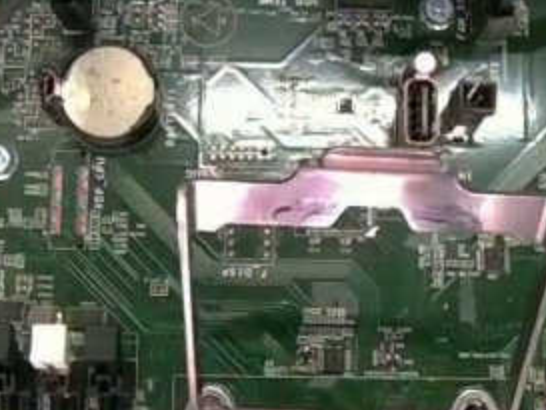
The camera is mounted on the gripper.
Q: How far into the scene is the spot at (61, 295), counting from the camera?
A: ~170 millimeters
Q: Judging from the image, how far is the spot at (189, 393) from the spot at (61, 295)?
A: ~34 millimeters
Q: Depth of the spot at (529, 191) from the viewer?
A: ~173 millimeters
